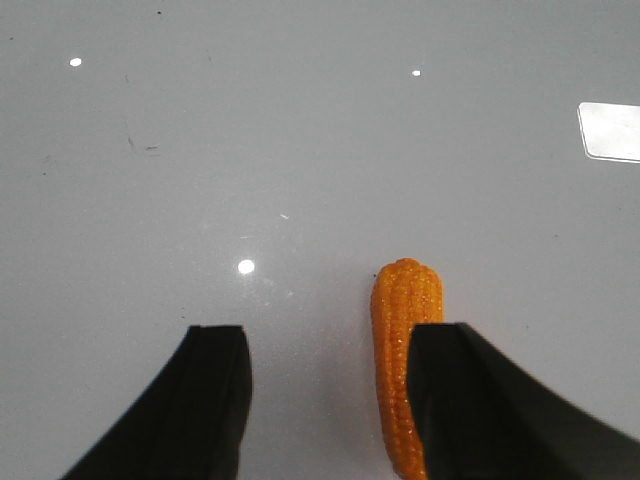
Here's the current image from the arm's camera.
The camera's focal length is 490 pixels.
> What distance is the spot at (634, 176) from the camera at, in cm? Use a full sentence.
The spot at (634, 176) lies at roughly 41.7cm from the camera.
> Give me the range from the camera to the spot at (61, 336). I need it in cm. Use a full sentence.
The camera sees the spot at (61, 336) at a depth of 34.7cm.
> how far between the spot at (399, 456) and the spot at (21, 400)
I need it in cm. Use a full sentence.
A straight line from the spot at (399, 456) to the spot at (21, 400) would be 24.2cm long.
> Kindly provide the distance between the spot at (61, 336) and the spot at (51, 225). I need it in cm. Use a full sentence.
The distance of the spot at (61, 336) from the spot at (51, 225) is about 10.4cm.
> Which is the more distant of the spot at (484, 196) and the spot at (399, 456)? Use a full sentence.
In terms of distance to the camera, between the spot at (484, 196) and the spot at (399, 456) the larger belongs to the spot at (484, 196).
